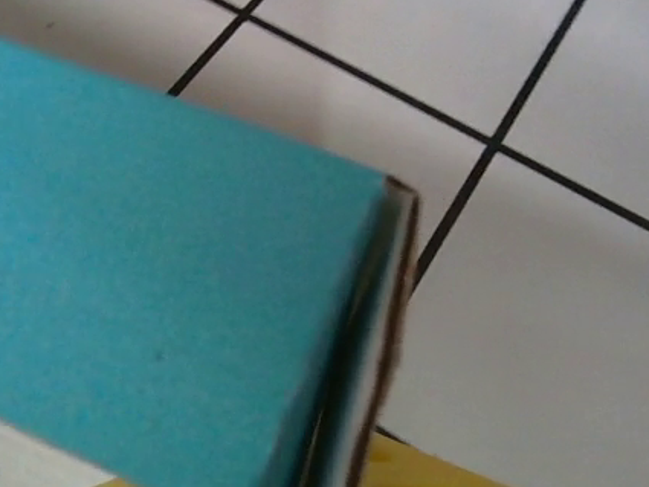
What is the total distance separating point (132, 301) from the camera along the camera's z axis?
3.9 centimetres

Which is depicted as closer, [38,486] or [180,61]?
[38,486]

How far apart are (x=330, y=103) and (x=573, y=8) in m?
0.102

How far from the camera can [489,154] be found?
0.661ft

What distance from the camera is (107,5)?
214 mm

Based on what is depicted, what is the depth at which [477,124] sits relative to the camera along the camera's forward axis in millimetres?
206

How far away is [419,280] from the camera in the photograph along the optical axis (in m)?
0.182

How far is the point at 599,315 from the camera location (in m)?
0.183

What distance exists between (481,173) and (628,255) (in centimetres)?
5.0

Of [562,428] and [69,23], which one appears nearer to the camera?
[562,428]

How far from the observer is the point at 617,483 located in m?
0.164

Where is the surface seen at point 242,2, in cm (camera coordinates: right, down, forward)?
(-3.1, -8.9, 21.9)

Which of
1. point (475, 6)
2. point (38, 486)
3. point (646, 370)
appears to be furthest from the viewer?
point (475, 6)

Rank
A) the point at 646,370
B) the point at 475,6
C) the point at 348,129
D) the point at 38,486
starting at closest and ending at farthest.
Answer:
the point at 38,486
the point at 646,370
the point at 348,129
the point at 475,6

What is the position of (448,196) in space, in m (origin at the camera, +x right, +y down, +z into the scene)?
(0.039, -0.015, 0.194)

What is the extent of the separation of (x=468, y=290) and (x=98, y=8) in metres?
0.163

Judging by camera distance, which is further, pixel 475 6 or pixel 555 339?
pixel 475 6

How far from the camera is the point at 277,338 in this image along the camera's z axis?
0.124 feet

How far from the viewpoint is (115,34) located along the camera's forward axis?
20.9cm

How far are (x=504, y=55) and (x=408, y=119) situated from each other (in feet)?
0.152

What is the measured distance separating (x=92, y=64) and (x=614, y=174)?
179mm

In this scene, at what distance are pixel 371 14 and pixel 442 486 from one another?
187mm

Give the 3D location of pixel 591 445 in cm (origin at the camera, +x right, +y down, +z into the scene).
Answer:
(7.1, 5.4, 16.7)
